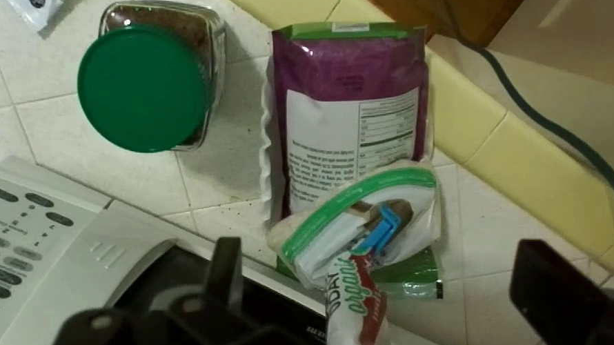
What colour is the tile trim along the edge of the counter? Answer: The trim is pale yellow.
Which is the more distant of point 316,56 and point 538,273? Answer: Point 316,56.
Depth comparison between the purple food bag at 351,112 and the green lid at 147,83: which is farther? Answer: the purple food bag
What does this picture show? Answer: It shows a view from above of a kitchen counter with packaged food, a jar and part of an appliance with buttons.
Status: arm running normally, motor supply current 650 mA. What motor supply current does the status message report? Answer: 650 mA
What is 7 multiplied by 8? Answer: Seven multiplied by eight is 56.
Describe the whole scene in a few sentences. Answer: Several food packages and a lidded jar sit on a tiled counter with a pale yellow edge. A light-coloured appliance with a keypad is at the lower left, and dark gripper parts show at the bottom and right. A dark cord runs across the upper right corner.
